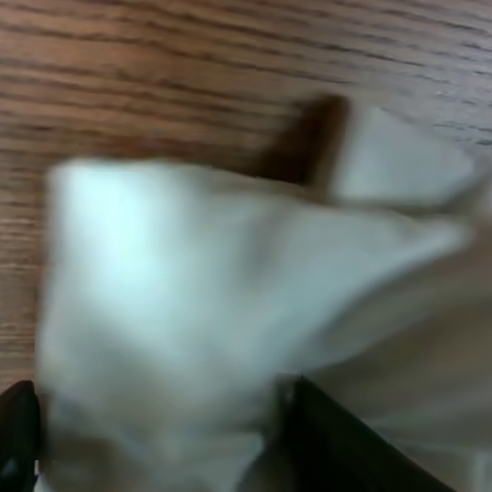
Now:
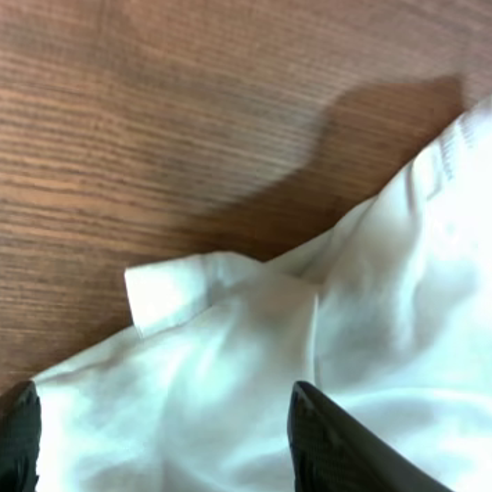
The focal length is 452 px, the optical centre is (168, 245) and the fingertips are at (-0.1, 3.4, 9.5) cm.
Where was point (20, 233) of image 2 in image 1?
[27, 115]
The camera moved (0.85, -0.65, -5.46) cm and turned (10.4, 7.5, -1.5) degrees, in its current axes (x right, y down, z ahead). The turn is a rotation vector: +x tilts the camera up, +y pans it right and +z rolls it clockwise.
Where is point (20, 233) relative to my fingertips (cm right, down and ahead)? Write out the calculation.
Match in image 1: (27, 115)
Lens distortion: small
Corrected for the turn = (27, 115) rotated by (-10.4, -7.5, 1.5) degrees = (-32, 192)
Disparity in x = -32 - 20 = -52 px
Pixels from centre = -32 - 168 = -200 px
Depth = (focal length * move right - pixels from centre * move ahead) / disparity = (452 * 0.85 - (-200) * (-5.46)) / (-52) = (384.2 - 1092) / (-52) = -707.8 / (-52) = 13.6 cm
Right of the camera = (x - centre x) * depth / focal length = (20 - 168) * 13.6 / 452 = -4.5 cm
Down from the camera = (y - centre y) * depth / focal length = (233 - 245) * 13.6 / 452 = -0.4 cm
From the fingertips = (right, down, depth) - fingertips = (-4.5, -0.4, 13.6) - (-0.1, 3.4, 9.5) = (-4.4, -3.8, 4.1) cm
Would the fingertips close on that exact spot? no
